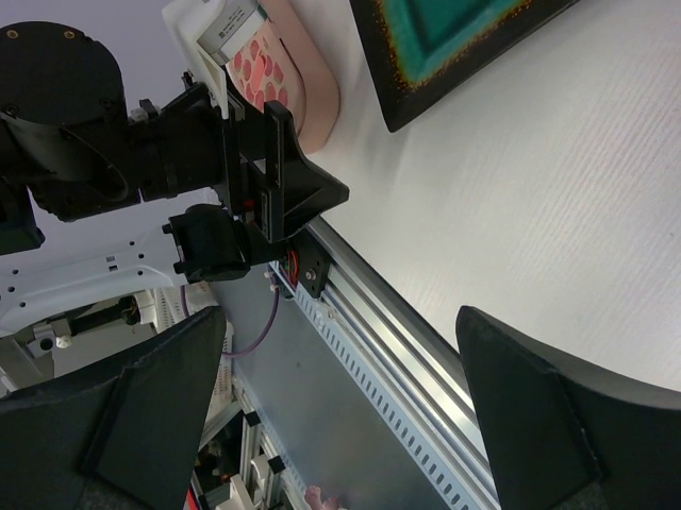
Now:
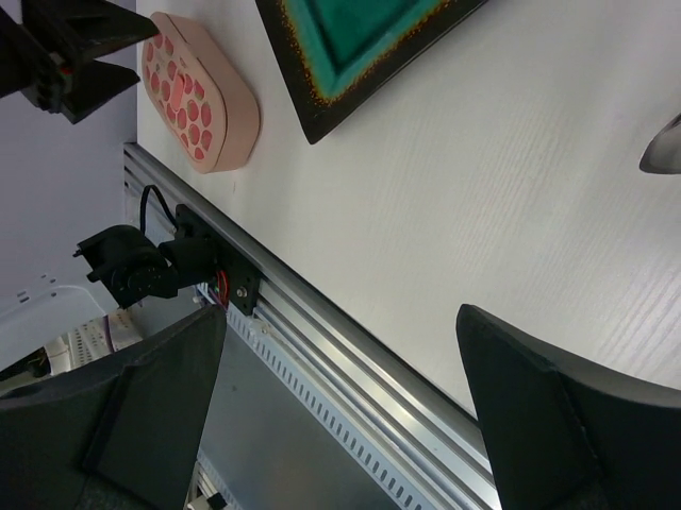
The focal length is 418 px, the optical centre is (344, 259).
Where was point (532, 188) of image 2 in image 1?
[647, 200]
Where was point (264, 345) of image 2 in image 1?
[329, 329]
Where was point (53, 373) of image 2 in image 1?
[140, 324]
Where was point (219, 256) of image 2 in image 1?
[291, 236]
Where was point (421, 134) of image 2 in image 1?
[516, 127]
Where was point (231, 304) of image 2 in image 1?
[300, 284]
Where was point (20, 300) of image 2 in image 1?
[109, 266]
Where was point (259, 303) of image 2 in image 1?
[327, 287]
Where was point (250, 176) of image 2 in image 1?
[326, 159]
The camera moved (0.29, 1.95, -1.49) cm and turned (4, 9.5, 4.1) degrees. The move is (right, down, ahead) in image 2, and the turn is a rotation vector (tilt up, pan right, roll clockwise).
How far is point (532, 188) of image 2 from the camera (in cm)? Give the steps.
In image 1: (647, 200)
Lens distortion: small
With the camera's turn undone = (647, 200) rotated by (-4, -9.5, -4.1) degrees = (547, 217)
Parallax in y = 217 - 188 = 29 px
Pixels from centre = 217 - 259 = -42 px
Depth = (focal length · move down - pixels from centre · move ahead) / parallax = (418 · 1.95 - (-42) · (-1.49)) / 29 = (815.1 - 62.58) / 29 = 752.52 / 29 = 25.9 cm
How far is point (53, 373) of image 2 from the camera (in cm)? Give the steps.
In image 1: (140, 324)
Lens distortion: small
With the camera's turn undone = (140, 324) rotated by (-4, -9.5, -4.1) degrees = (49, 382)
Parallax in y = 382 - 373 = 9 px, too small to triangulate
Depth ≈ 125.1 cm
